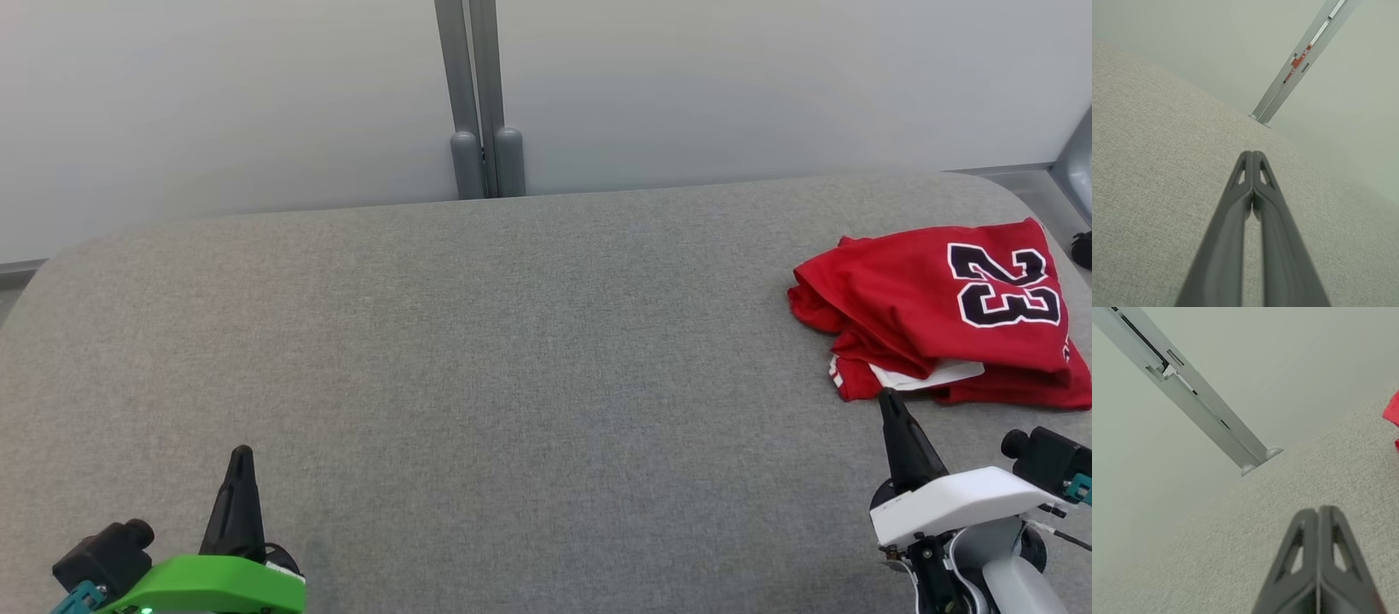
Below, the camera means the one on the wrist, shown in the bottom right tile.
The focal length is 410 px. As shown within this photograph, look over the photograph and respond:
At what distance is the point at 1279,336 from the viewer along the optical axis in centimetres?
73.3

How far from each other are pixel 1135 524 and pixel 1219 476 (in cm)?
24.2

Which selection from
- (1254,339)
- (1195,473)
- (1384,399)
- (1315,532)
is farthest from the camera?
(1195,473)

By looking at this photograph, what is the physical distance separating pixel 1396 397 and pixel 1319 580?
0.230 m

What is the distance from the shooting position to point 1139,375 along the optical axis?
0.805 metres

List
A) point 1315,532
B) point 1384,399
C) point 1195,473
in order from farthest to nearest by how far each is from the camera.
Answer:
point 1195,473
point 1384,399
point 1315,532

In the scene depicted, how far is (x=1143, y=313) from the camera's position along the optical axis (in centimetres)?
74.2

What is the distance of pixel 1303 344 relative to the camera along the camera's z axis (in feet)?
2.413

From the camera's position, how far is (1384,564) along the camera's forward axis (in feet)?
0.769

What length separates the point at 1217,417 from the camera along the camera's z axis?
2.721ft

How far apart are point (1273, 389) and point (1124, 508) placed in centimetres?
44.0

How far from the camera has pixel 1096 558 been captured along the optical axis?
1.034 m

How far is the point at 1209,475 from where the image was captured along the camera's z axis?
2.943 ft

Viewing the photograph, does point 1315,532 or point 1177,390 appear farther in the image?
point 1177,390

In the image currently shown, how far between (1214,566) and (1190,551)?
0.066 meters

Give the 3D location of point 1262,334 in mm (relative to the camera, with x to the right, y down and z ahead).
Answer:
(33, -220, 733)

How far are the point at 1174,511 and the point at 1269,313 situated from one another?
475mm

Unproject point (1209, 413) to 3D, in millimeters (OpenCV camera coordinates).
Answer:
(-68, -90, 827)

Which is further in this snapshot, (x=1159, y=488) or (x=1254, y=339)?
(x=1159, y=488)

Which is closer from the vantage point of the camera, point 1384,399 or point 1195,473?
point 1384,399

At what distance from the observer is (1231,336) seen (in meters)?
0.744

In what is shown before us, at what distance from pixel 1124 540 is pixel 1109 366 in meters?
0.413

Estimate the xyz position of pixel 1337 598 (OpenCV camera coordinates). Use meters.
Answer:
(0.017, 0.025, 0.073)
